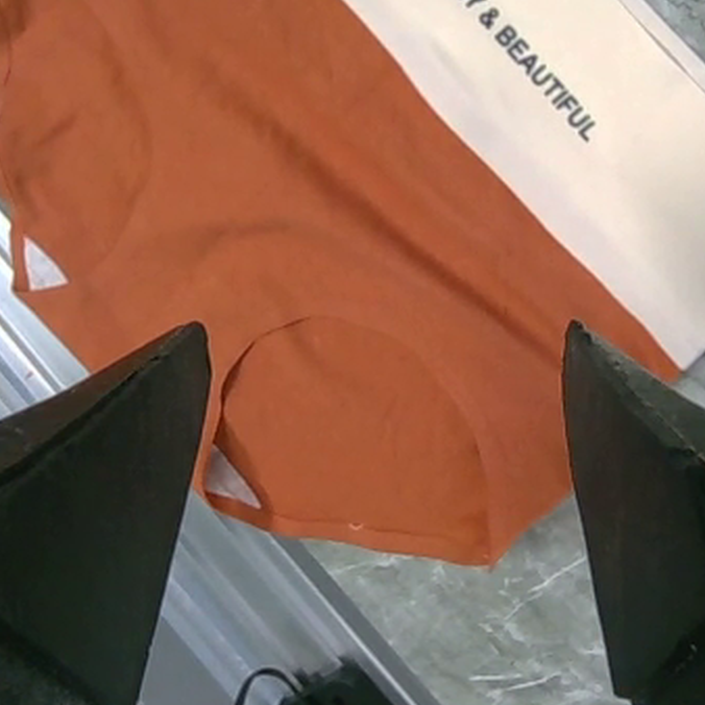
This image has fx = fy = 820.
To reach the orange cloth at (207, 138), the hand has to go left.
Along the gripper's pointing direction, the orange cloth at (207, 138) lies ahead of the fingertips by 17 cm.
